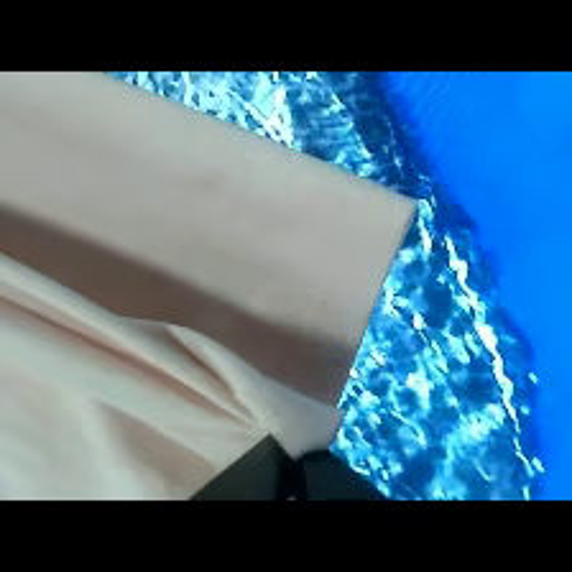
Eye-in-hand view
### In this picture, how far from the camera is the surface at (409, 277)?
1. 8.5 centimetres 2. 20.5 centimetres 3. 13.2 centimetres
2

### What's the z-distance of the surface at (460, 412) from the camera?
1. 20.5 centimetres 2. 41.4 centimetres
1

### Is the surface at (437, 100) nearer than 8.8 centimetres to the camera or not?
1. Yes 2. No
2

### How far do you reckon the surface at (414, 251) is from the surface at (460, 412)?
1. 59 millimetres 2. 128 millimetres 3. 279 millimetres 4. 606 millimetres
1

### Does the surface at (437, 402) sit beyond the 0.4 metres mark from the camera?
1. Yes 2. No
2

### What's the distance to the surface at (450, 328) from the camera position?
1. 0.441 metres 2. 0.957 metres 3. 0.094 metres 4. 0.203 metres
4

